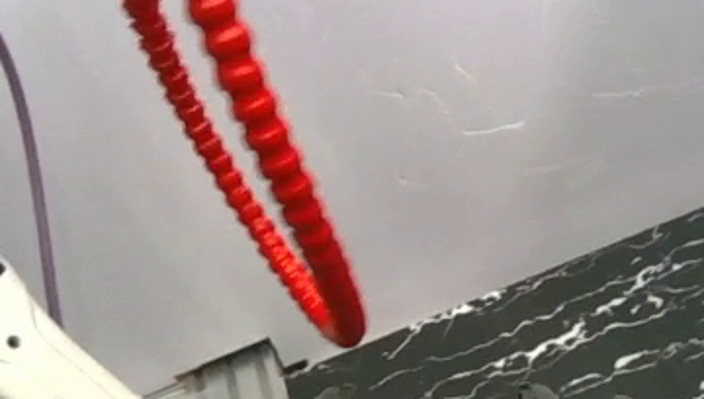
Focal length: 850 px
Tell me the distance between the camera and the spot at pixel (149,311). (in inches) 31.0
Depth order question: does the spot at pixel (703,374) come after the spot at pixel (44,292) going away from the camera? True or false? false
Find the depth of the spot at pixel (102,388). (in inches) 17.9
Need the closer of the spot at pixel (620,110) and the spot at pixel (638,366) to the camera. spot at pixel (638,366)
